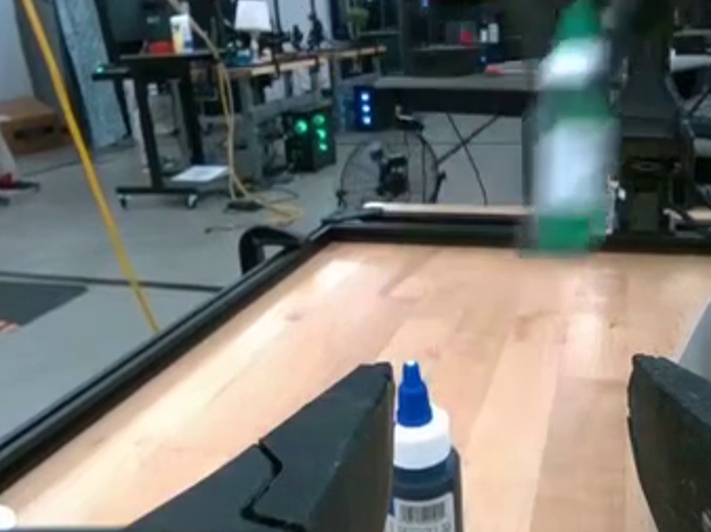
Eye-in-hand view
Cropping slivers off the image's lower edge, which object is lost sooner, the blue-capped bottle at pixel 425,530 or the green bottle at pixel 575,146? The blue-capped bottle
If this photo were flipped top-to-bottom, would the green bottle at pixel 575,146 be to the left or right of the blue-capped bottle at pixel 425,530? Right
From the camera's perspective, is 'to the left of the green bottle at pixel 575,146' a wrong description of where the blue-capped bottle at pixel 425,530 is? No
